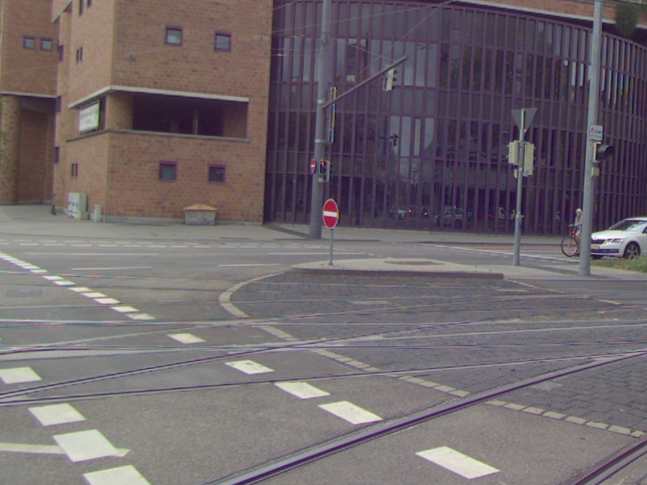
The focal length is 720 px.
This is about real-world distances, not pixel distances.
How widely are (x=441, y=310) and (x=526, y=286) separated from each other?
13.3 ft

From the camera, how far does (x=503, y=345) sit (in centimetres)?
790

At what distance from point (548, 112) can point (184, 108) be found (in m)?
21.4

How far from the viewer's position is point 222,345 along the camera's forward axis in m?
7.74

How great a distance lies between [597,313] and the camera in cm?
1039

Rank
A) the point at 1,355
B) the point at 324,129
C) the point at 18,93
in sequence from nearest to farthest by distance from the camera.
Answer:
the point at 1,355 → the point at 324,129 → the point at 18,93

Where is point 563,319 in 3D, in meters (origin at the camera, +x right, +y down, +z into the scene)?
(3.39, 1.05, 9.96)

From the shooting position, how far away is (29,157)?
215 feet

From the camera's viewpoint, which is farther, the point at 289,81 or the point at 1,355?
the point at 289,81

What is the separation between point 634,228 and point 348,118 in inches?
731

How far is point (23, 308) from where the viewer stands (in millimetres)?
9723

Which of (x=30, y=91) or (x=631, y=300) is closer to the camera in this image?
(x=631, y=300)

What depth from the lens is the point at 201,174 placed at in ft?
126

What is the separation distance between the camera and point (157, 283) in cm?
1264

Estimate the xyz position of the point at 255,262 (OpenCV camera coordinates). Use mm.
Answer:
(-1501, 426, 17032)

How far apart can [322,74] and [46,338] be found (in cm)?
2497

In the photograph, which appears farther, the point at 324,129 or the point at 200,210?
the point at 200,210

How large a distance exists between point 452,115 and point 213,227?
1352cm

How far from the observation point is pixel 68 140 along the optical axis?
4640 centimetres

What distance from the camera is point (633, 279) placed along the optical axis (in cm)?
1583

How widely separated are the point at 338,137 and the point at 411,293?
26.7 metres

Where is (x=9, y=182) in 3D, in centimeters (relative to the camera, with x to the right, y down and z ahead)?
(-2433, -460, 6101)

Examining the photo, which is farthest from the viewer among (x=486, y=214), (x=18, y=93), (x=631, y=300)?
(x=18, y=93)
